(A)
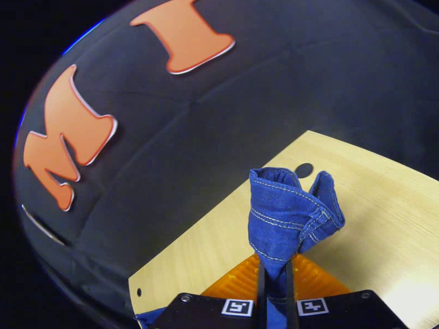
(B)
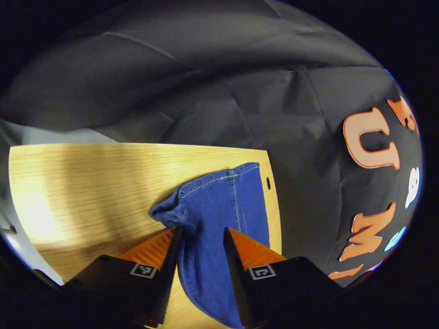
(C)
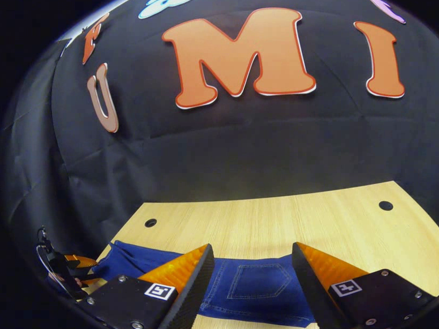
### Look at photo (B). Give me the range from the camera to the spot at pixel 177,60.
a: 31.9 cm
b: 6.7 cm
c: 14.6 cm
a

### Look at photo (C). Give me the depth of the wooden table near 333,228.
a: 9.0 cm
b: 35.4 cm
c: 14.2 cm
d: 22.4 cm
b

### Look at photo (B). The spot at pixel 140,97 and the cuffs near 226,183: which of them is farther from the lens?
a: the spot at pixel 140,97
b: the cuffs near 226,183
a

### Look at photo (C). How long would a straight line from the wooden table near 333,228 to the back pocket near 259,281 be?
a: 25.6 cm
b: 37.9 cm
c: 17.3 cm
a

